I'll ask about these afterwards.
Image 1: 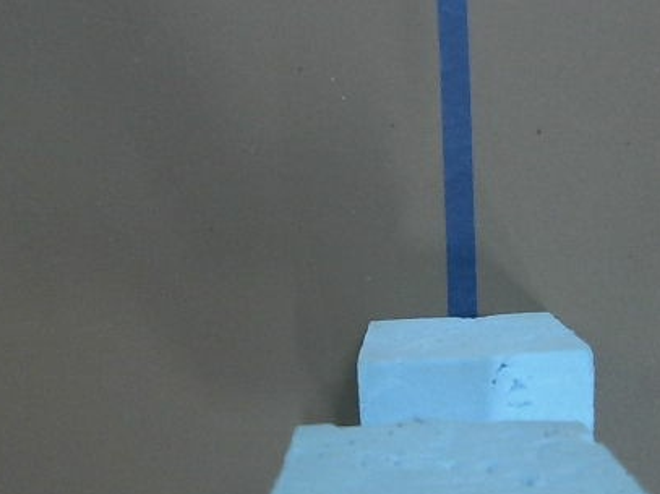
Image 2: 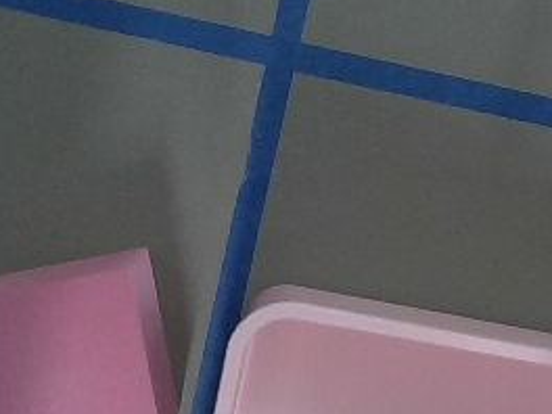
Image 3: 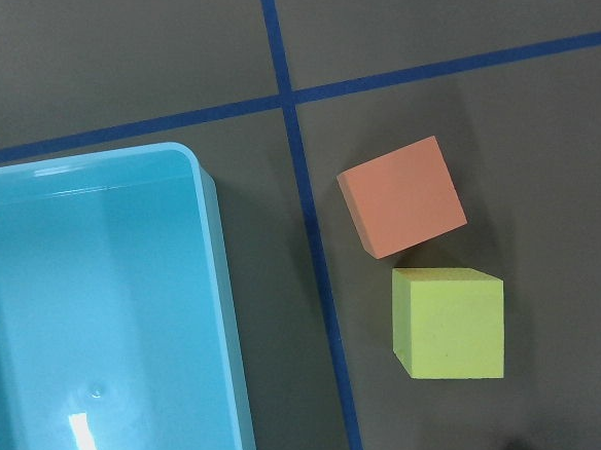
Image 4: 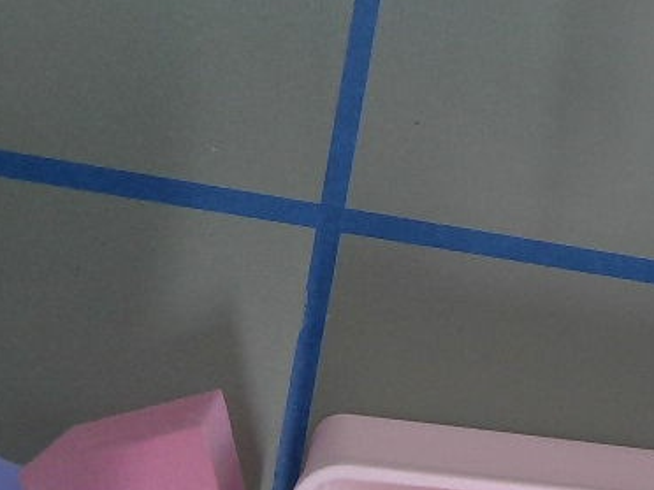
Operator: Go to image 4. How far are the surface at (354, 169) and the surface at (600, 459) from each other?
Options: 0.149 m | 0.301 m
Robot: 0.149 m
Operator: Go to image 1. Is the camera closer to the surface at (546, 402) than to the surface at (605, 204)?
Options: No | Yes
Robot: Yes
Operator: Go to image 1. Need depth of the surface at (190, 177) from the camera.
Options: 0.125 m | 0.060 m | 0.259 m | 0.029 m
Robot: 0.259 m
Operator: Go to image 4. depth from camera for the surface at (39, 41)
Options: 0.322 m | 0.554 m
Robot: 0.322 m
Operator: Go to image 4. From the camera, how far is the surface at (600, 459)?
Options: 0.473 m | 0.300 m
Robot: 0.300 m
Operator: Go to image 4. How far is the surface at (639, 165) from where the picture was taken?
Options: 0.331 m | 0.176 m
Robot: 0.331 m
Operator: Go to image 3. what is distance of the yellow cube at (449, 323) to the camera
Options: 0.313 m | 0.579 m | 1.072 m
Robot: 0.313 m
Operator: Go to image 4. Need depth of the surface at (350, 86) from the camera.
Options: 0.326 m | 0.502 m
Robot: 0.326 m
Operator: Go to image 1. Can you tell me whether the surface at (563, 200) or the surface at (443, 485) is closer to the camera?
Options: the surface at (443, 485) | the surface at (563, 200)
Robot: the surface at (443, 485)
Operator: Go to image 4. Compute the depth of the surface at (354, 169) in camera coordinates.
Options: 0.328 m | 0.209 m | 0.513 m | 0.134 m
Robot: 0.328 m
